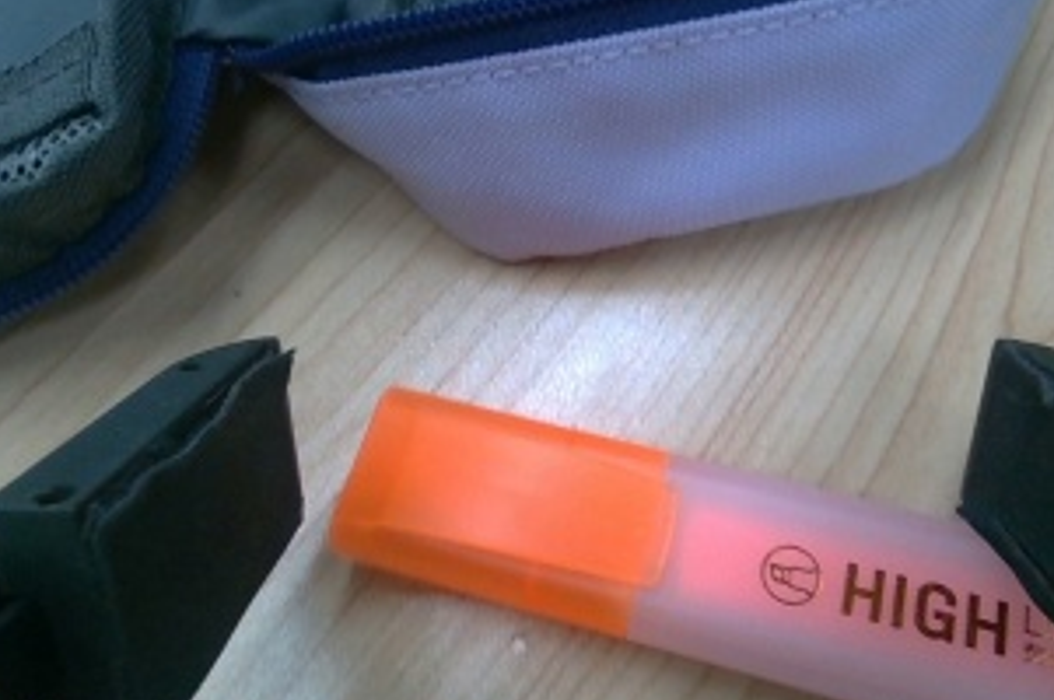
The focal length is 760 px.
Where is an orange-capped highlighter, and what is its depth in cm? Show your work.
Pixel: (838, 596)
Edges: (810, 689), (863, 504)
Size in pixels = √((863 - 810)² + (689 - 504)²) = 192 px
Actual size ≈ 2.3 cm
Depth = focal length · actual size / size in pixels = 760 · 2.3 / 192 = 9.1 cm
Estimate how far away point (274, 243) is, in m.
0.127
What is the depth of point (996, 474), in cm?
8.6
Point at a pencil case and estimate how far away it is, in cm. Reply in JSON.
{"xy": [597, 110], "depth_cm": 10.2}
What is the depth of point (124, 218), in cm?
10.4
